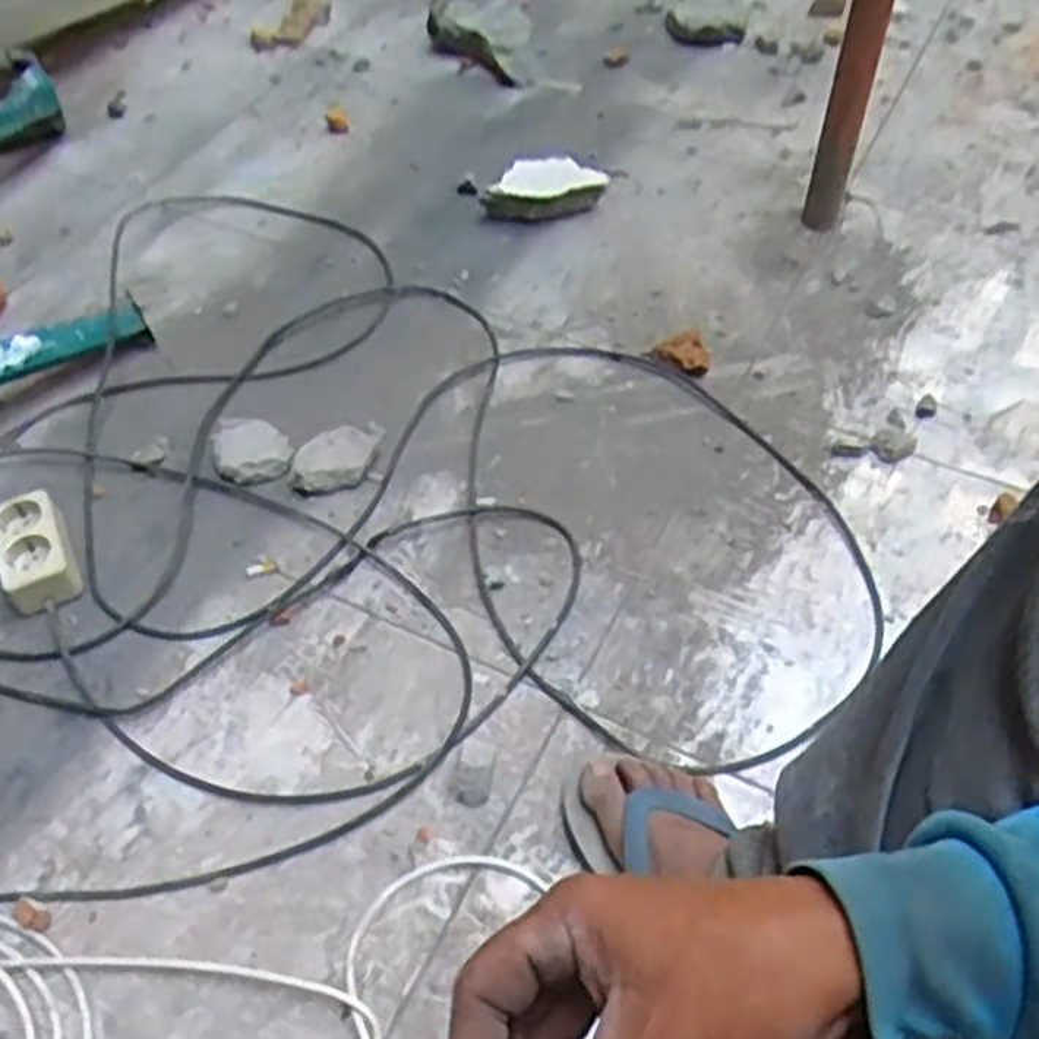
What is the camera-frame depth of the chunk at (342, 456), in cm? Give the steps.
Edge pixels: (290, 467), (379, 445)
Actual size across the line of sight ≈ 8.6 cm
Size in pixels = √((379 - 290)² + (467 - 445)²) = 92 px
Focal length ≈ 1030 px
Distance = focal length · actual size / size in pixels = 1030 · 8.6 / 92 = 96.3 cm
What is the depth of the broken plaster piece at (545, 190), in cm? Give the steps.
Edge pixels: (481, 195), (608, 184)
Actual size across the line of sight ≈ 15.5 cm
Size in pixels = √((608 - 481)² + (195 - 184)²) = 127 px
Distance = focal length · actual size / size in pixels = 1030 · 15.5 / 127 = 125.7 cm
